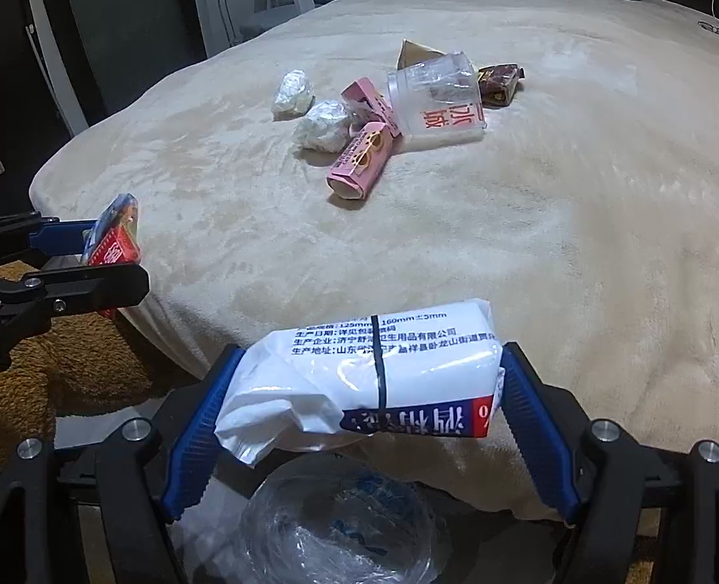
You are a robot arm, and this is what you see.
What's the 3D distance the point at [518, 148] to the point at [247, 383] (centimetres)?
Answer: 29.9 centimetres.
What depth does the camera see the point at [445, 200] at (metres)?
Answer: 0.293 metres.
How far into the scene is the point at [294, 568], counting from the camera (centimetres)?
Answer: 50.0 centimetres.
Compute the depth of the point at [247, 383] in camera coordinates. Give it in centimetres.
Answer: 9.6 centimetres.
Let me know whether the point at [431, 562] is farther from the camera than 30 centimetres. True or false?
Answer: True.
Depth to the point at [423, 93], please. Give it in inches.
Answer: 11.4 inches.
